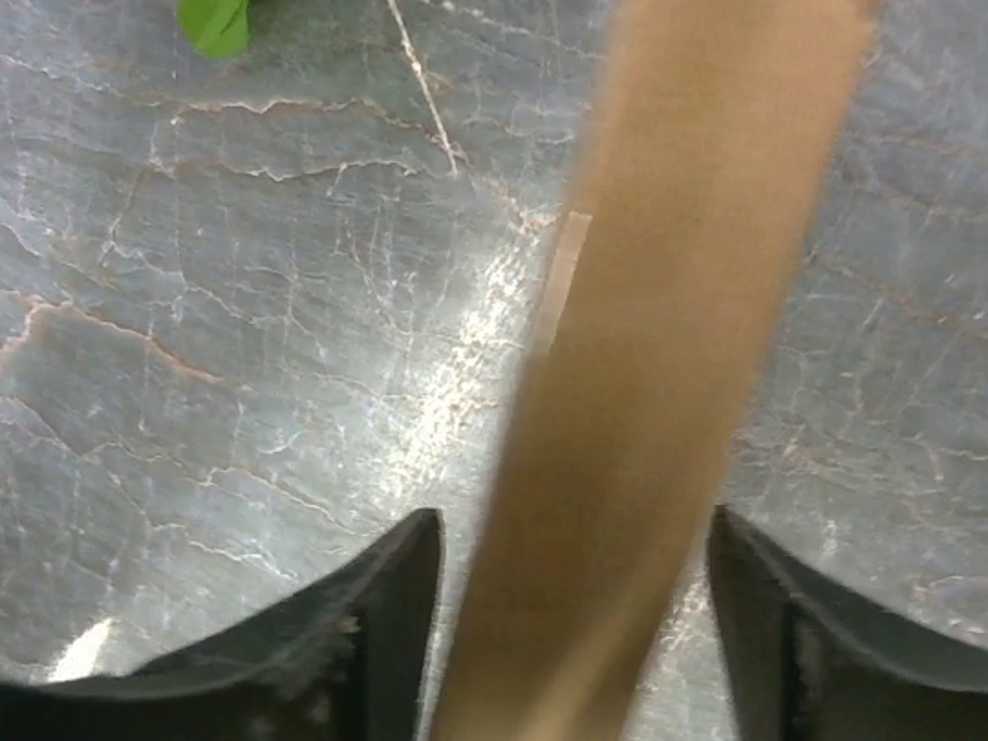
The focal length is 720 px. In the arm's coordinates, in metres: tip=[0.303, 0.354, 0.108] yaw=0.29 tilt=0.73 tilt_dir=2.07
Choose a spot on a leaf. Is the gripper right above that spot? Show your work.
Leaf: at (229, 28)
Where the gripper would land: (571, 527)
Error right in the picture ~ -0.118 m
Error up in the picture ~ 0.131 m
Picture right, in the arm's axes = (cos(yaw), sin(yaw)) = (cos(0.29), sin(0.29)) = (0.958, 0.286)
Picture up, in the arm's axes = (-sin(yaw), cos(yaw)) = (-0.286, 0.958)
Move = error right * picture right + error up * picture up = -0.118 * (0.958, 0.286) + 0.131 * (-0.286, 0.958) = (-0.151, 0.092) m
Target = tip + move = (0.303, 0.354) + (-0.151, 0.092) = (0.152, 0.446) m
Length of the move = sqrt((-0.151)**2 + 0.092**2) = 0.177 m
Lined up (within 0.02 m)? 0.177 >= 0.02, so no
